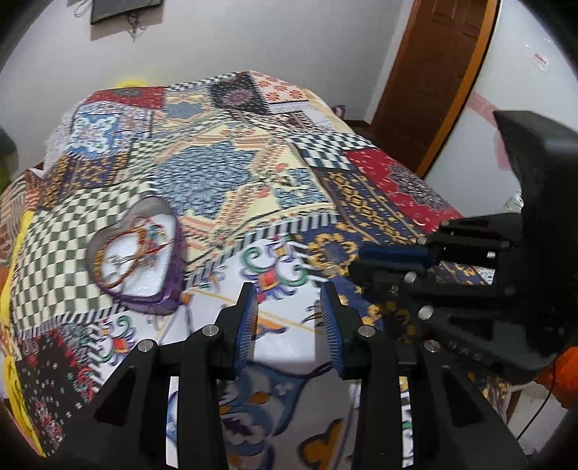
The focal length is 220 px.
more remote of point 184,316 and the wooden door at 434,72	The wooden door at 434,72.
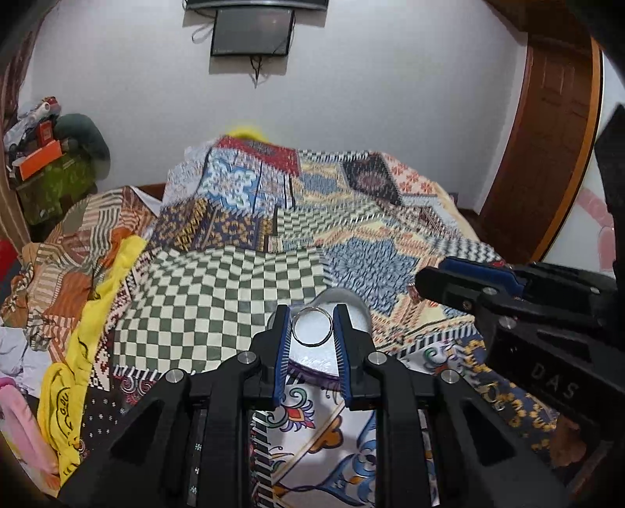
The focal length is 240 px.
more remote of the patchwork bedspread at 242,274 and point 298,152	Point 298,152.
